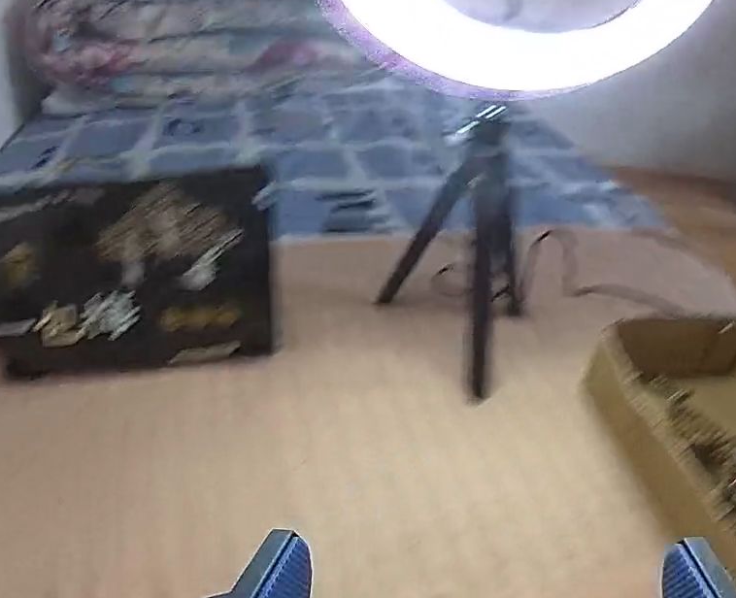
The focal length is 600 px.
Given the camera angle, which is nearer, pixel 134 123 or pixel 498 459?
pixel 498 459

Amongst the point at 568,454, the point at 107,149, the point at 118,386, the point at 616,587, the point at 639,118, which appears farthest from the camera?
the point at 639,118

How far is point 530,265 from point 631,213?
28.1cm

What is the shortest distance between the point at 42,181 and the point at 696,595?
35.48 inches

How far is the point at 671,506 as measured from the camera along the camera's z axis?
0.317 meters

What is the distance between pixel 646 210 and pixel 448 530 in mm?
632

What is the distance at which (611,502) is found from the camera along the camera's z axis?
34.6 cm

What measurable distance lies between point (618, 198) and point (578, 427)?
0.520m

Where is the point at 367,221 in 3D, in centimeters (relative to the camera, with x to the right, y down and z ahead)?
(-0.2, -8.7, 67.0)

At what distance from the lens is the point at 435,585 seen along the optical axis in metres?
0.297

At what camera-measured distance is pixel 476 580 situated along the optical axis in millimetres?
299

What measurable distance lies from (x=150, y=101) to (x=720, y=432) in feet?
3.426

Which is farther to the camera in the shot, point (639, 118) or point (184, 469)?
point (639, 118)

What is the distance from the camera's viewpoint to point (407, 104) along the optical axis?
110.0 cm

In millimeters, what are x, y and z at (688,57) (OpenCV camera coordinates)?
(1024, -860, 1696)

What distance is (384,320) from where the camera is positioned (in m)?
0.499

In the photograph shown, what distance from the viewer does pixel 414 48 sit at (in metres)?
0.339

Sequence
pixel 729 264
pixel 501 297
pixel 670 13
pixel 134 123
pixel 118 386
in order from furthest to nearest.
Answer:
pixel 729 264, pixel 134 123, pixel 501 297, pixel 118 386, pixel 670 13

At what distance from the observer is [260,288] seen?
42.0 centimetres

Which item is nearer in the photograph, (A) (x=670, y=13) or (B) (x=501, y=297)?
(A) (x=670, y=13)

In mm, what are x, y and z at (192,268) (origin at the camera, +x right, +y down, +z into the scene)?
(-122, -24, 405)

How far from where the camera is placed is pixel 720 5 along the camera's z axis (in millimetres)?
1582

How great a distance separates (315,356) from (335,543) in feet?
0.547
